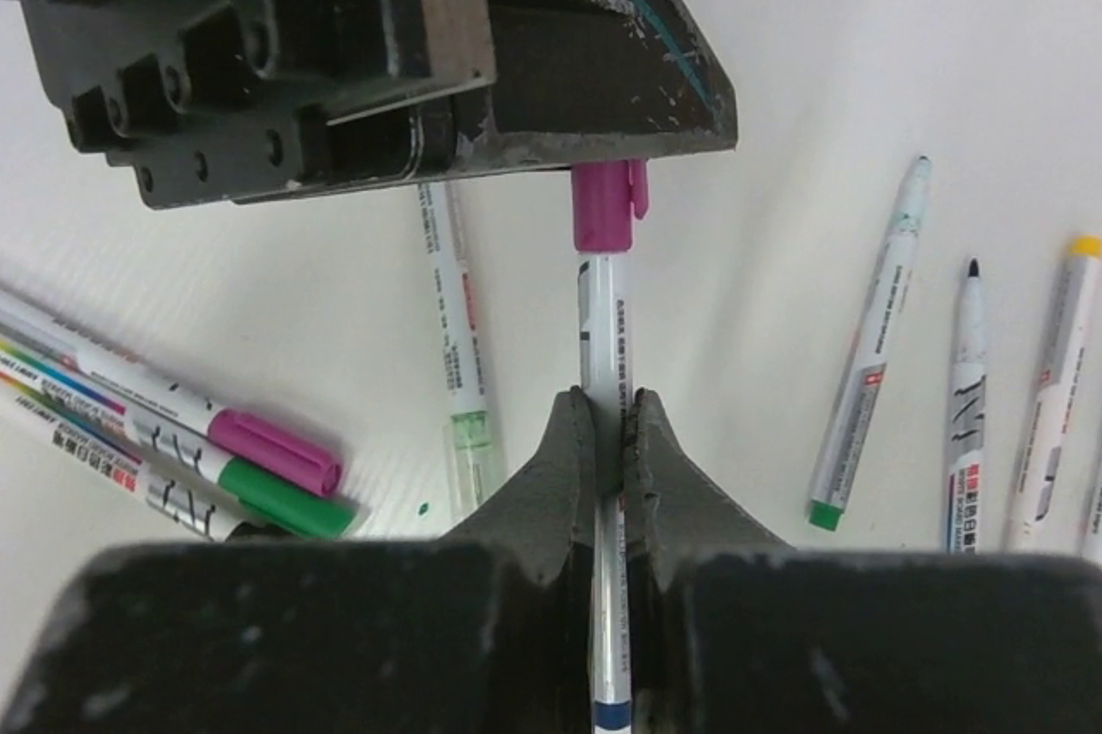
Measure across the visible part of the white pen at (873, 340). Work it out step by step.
Actual size ≈ 13.0 cm
Opposite edges: (818, 527), (928, 159)
Size in the image = √((928 - 818)² + (527 - 159)²) = 384 px
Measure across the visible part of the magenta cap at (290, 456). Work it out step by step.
Actual size ≈ 4.3 cm
Opposite edges: (213, 418), (338, 481)
Size in the image = √((338 - 213)² + (481 - 418)²) = 140 px
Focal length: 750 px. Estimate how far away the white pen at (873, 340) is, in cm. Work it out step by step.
Depth = focal length × actual size / size in the image = 750 × 13.0 / 384 = 25.4 cm
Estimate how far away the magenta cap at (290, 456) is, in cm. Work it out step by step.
Depth = focal length × actual size / size in the image = 750 × 4.3 / 140 = 23.0 cm
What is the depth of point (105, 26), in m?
0.09
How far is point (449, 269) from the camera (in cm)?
24.3
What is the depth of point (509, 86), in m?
0.10
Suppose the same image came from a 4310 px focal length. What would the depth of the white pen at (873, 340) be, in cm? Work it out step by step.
Depth = focal length × actual size / size in the image = 4310 × 13.0 / 384 = 145.9 cm
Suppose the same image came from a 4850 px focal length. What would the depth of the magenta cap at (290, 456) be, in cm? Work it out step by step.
Depth = focal length × actual size / size in the image = 4850 × 4.3 / 140 = 149.0 cm
